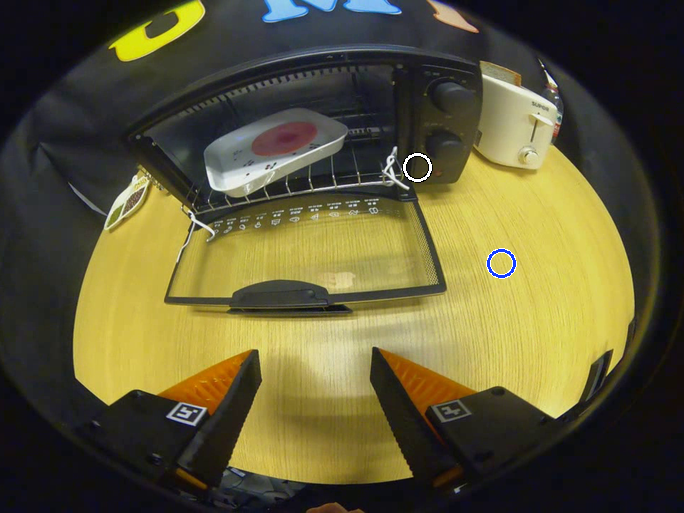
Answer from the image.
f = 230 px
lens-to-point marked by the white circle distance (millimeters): 218
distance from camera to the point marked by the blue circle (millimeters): 203
